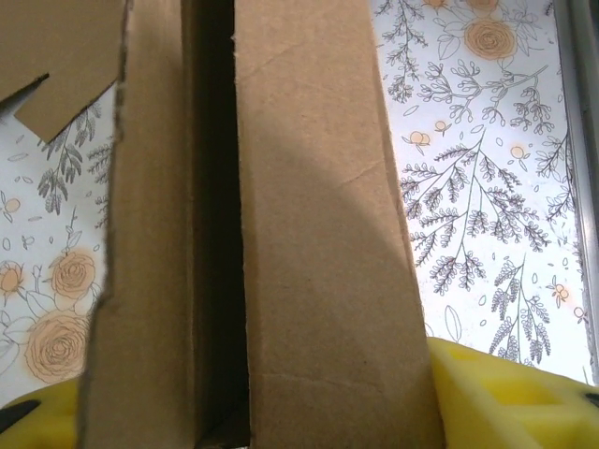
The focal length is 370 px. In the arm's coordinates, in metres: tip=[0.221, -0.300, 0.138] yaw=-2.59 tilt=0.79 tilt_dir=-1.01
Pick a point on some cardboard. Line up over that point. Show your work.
Cardboard: at (338, 362)
Where the gripper would land: (309, 358)
Gap right in the picture ≈ 0.006 m
Gap up in the picture ≈ 0.000 m
Picture right, in the arm's axes = (cos(yaw), sin(yaw)) = (cos(-2.59), sin(-2.59)) = (-0.852, -0.524)
Picture up, in the arm's axes = (-sin(yaw), cos(yaw)) = (0.524, -0.852)
Move = gap right * picture right + gap up * picture up = 0.006 * (-0.852, -0.524) + 0.000 * (0.524, -0.852) = (-0.005, -0.003) m
Goal = tip + move = (0.221, -0.300) + (-0.005, -0.003) = (0.216, -0.303) m
Distance to move = sqrt((-0.005)^2 + (-0.003)^2) = 0.006 m
Lined up already (within 0.02 m)? 0.006 < 0.02, so yes
